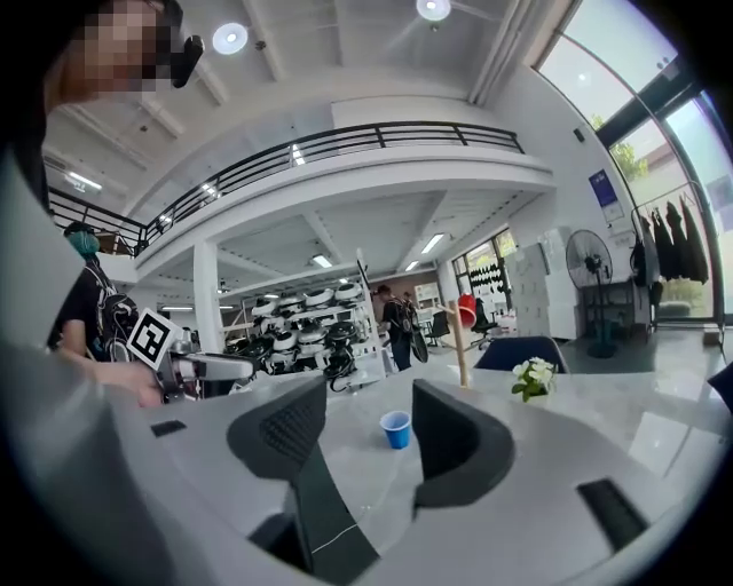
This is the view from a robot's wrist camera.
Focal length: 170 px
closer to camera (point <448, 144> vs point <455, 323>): Point <455, 323>.
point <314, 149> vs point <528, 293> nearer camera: Point <314, 149>.
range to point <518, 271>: 9 ft.
